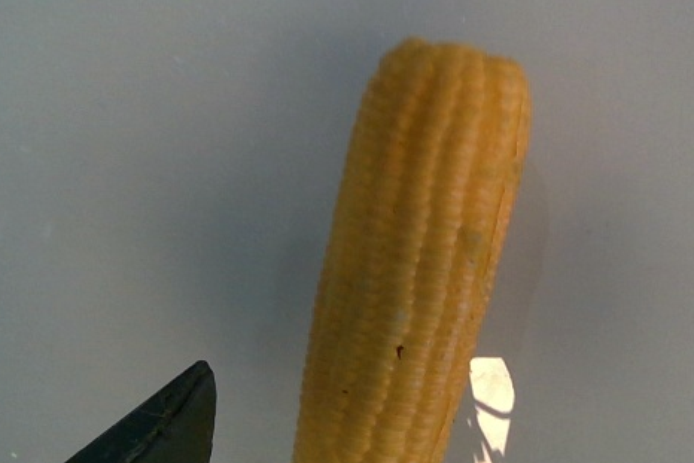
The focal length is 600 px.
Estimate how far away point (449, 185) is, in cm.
15.0
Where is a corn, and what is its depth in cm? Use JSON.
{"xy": [441, 131], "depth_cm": 15.0}
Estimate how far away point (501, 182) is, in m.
0.157
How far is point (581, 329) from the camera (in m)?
0.205
